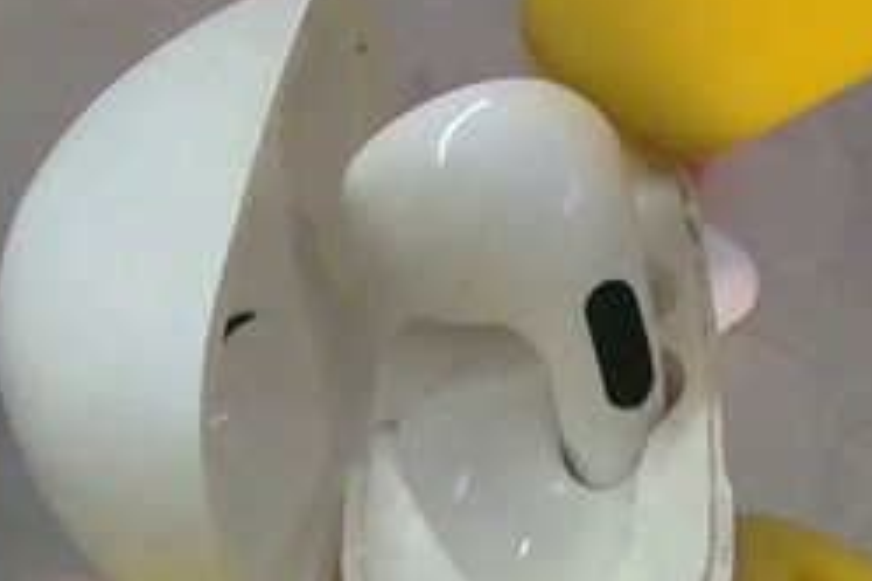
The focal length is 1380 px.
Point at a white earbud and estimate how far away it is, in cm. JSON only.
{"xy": [488, 204], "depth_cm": 7.1}
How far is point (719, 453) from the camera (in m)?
0.072
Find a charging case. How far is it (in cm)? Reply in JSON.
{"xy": [257, 449], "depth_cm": 6.3}
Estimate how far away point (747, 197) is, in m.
0.426
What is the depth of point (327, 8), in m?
0.084
